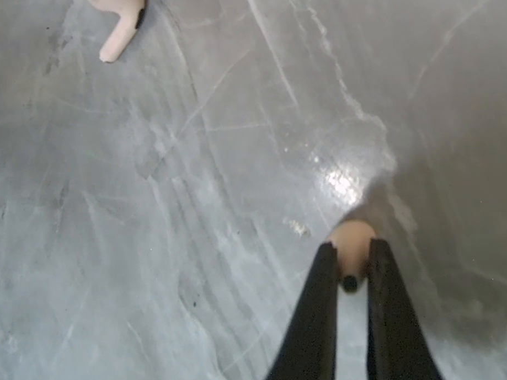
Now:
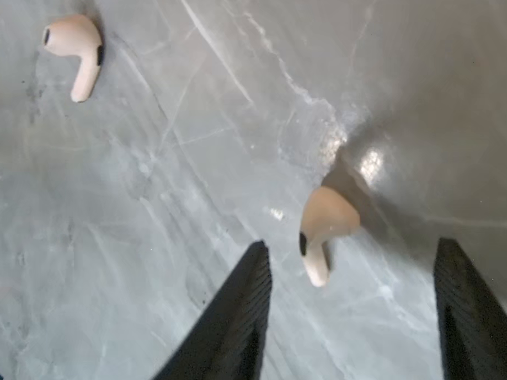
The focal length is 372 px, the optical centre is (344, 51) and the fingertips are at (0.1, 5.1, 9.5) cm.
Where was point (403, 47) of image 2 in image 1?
[477, 81]
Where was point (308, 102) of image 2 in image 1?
[358, 116]
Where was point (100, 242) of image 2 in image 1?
[93, 214]
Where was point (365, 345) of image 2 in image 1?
out of view
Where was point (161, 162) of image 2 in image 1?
[180, 145]
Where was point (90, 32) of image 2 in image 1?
out of view
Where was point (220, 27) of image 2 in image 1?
[278, 17]
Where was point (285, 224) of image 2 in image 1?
[305, 240]
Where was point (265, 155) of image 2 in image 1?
[298, 161]
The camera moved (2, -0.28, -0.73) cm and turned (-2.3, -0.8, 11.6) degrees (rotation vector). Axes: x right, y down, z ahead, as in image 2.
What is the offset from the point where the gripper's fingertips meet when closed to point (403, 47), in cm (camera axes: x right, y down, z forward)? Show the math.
Same point in image 1: (477, 81)
Lens distortion: small
Without the rotation = (477, 81) rotated by (2.3, 0.8, -11.6) degrees = (485, 38)
Disparity in x = 485 - 403 = 82 px
Pixels from centre = 485 - 344 = 141 px
Depth = (focal length · move right - pixels from centre · move ahead) / disparity = (372 · 2 - 141 · (-0.73)) / 82 = (744 - (-102.93)) / 82 = 846.93 / 82 = 10.3 cm
Right of the camera = (x - centre x) · depth / focal length = (403 - 344) · 10.3 / 372 = 1.6 cm
Down from the camera = (y - centre y) · depth / focal length = (47 - 51) · 10.3 / 372 = -0.1 cm
From the fingertips = (right, down, depth) - fingertips = (1.6, -0.1, 10.3) - (0.1, 5.1, 9.5) = (1.5, -5.2, 0.8) cm
Is that point where the fingertips would close? no
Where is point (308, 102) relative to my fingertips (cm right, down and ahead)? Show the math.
Same point in image 1: (358, 116)
Lens distortion: small
Without the rotation = (358, 116) rotated by (2.3, 0.8, -11.6) degrees = (374, 96)
Disparity in x = 374 - 308 = 66 px
Pixels from centre = 374 - 344 = 30 px
Depth = (focal length · move right - pixels from centre · move ahead) / disparity = (372 · 2 - 30 · (-0.73)) / 66 = (744 - (-21.9)) / 66 = 765.9 / 66 = 11.6 cm
Right of the camera = (x - centre x) · depth / focal length = (308 - 344) · 11.6 / 372 = -1.1 cm
Down from the camera = (y - centre y) · depth / focal length = (102 - 51) · 11.6 / 372 = 1.6 cm
From the fingertips = (right, down, depth) - fingertips = (-1.1, 1.6, 11.6) - (0.1, 5.1, 9.5) = (-1.2, -3.5, 2.1) cm
Is that point where the fingertips would close? no
